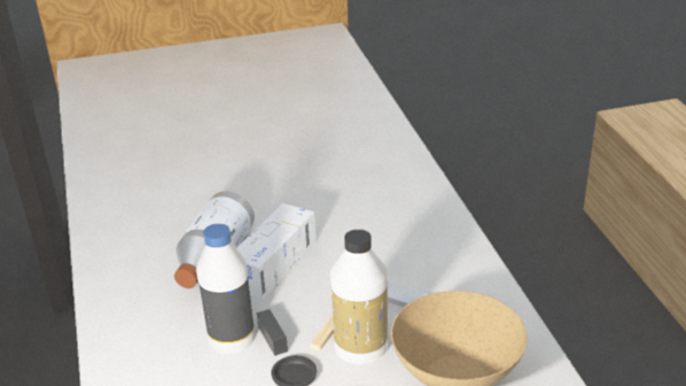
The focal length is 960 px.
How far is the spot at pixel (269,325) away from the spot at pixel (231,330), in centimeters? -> 5
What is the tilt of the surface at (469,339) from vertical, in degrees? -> 42
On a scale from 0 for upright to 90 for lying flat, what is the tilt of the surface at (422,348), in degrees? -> 41
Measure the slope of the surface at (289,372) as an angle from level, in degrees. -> 0
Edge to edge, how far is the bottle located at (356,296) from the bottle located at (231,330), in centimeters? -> 10
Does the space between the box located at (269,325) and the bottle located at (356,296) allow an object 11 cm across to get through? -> No
